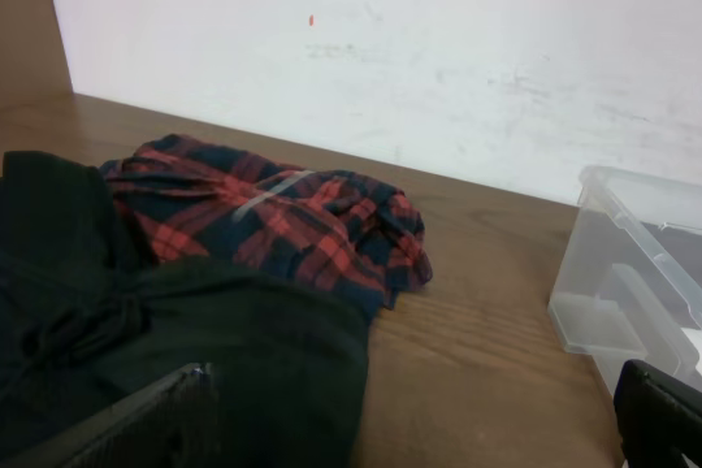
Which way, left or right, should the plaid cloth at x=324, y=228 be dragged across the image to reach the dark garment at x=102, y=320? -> left
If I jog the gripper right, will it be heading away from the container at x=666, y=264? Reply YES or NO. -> NO
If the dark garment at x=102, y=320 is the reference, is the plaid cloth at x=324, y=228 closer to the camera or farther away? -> farther
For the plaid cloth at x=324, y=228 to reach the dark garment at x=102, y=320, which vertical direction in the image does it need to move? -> down
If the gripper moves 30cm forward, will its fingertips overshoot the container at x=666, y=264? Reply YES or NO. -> YES
